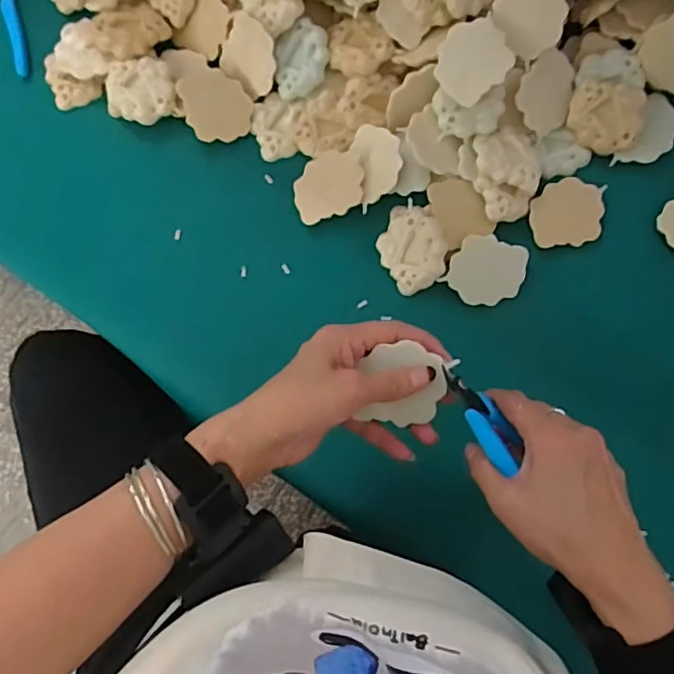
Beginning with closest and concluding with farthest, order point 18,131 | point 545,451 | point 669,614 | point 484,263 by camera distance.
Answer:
point 669,614 → point 545,451 → point 484,263 → point 18,131

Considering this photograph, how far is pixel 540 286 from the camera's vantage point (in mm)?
494

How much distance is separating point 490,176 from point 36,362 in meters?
0.456

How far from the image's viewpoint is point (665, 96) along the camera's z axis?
1.658 ft

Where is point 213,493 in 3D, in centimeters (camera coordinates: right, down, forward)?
(-6.7, 8.5, 31.9)

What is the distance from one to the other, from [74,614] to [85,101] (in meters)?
0.440

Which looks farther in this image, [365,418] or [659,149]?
[659,149]

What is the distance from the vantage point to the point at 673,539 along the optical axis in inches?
18.02

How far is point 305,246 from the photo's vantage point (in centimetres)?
50.7

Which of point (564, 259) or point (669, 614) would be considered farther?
point (564, 259)

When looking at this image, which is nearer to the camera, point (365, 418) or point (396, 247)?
point (365, 418)

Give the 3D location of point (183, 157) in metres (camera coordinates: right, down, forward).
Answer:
(-0.138, -0.161, 0.527)

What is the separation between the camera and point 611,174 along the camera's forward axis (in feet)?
1.657

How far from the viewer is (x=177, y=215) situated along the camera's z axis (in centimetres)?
52.5

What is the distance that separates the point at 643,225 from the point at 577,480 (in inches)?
10.78

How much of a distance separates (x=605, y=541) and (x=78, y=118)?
53.9 centimetres

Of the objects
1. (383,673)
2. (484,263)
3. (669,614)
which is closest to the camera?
(383,673)

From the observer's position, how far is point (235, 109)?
52.1 centimetres

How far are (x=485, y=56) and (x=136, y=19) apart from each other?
30.7 centimetres

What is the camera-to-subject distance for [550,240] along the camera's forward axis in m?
0.495

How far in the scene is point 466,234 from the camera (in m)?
0.487

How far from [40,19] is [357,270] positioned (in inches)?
15.13

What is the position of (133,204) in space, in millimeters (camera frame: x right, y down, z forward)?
(-184, -119, 530)
